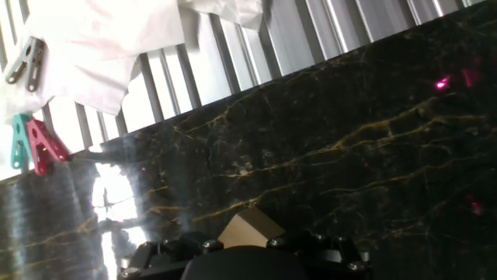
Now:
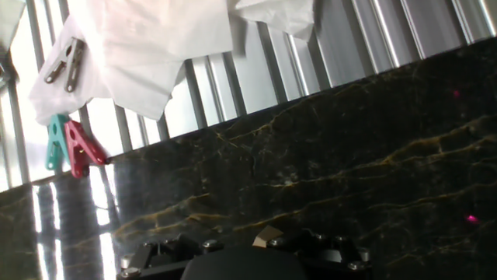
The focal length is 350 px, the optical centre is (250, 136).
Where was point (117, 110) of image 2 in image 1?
[78, 108]
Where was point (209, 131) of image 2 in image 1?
[166, 124]
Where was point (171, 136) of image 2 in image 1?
[129, 131]
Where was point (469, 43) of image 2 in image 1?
[417, 24]
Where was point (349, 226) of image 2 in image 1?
[303, 213]
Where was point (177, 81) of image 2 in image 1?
[133, 75]
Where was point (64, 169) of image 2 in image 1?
[29, 168]
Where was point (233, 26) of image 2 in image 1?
[185, 19]
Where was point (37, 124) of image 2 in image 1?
[3, 124]
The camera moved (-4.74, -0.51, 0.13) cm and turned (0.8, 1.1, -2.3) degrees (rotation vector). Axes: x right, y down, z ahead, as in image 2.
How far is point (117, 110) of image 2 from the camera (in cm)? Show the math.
In image 1: (78, 108)
Lens distortion: small
Corrected for the turn = (78, 108) rotated by (-0.8, -1.1, 2.3) degrees = (71, 106)
Disparity in x = 71 - 117 = -46 px
Pixels from centre = 71 - 250 = -179 px
Depth = (focal length · move right - pixels from centre · move ahead) / disparity = (350 · (-4.74) - (-179) · 0.13) / (-46) = (-1659 - (-23.27)) / (-46) = -1635.73 / (-46) = 35.6 cm
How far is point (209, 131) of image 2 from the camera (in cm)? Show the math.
In image 1: (166, 124)
Lens distortion: small
Corrected for the turn = (166, 124) rotated by (-0.8, -1.1, 2.3) degrees = (159, 125)
Disparity in x = 159 - 209 = -50 px
Pixels from centre = 159 - 250 = -91 px
Depth = (focal length · move right - pixels from centre · move ahead) / disparity = (350 · (-4.74) - (-91) · 0.13) / (-50) = (-1659 - (-11.83)) / (-50) = -1647.17 / (-50) = 32.9 cm
